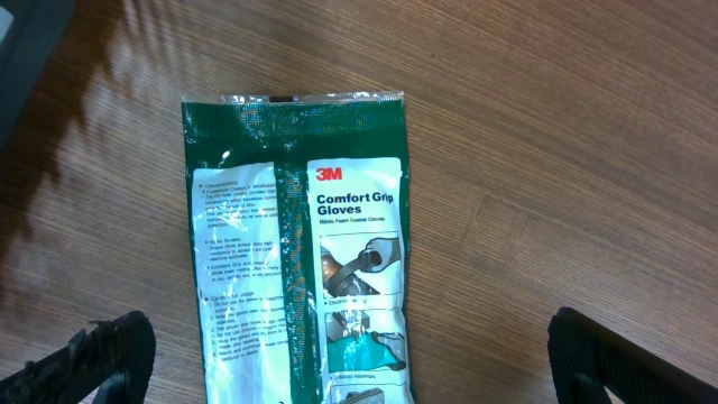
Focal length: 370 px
**Question:** Depth estimate for the surface at (178, 164), please. Measure in m.
**Answer:** 0.231 meters

**Question:** Which is closer: the surface at (164, 271), the surface at (567, 92)?
**Answer:** the surface at (164, 271)

**Question:** For the log: distance between the surface at (340, 300) and the surface at (164, 271), in m?
**Answer:** 0.112 meters

**Question:** Say the depth of the surface at (340, 300). Measure in m.
**Answer:** 0.225 meters

